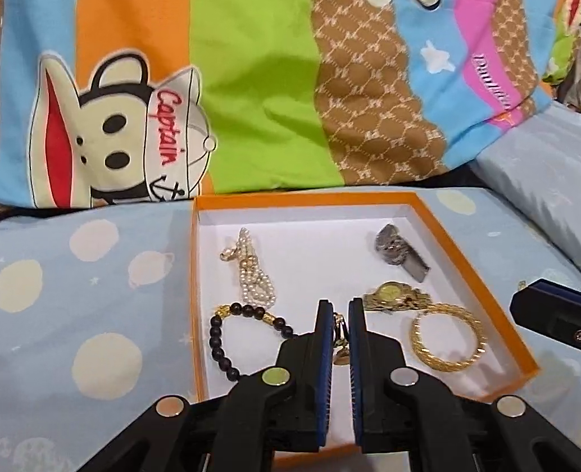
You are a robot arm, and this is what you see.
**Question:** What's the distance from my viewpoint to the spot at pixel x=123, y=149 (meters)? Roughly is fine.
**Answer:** Roughly 0.31m.

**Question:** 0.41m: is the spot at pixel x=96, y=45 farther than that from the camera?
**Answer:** No

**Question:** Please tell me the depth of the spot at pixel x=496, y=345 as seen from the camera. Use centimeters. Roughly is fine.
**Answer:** 21cm or so.

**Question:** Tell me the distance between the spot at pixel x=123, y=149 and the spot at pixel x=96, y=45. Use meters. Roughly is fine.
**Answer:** I'd say 0.12m.

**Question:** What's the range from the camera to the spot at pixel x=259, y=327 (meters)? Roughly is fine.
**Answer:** Close to 0.23m.

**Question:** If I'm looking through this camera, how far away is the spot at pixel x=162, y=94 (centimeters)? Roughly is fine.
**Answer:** Around 33cm.

